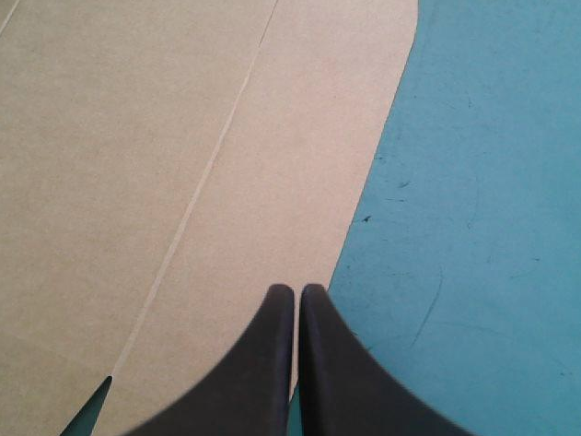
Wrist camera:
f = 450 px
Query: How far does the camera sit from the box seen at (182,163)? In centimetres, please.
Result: 29.2 cm
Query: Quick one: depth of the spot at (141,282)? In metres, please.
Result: 0.275 m
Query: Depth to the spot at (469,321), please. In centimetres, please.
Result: 27.4 cm
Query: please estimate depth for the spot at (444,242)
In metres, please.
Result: 0.285 m
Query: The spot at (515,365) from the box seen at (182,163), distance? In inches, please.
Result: 9.2 in
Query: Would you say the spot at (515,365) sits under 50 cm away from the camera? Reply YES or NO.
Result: YES
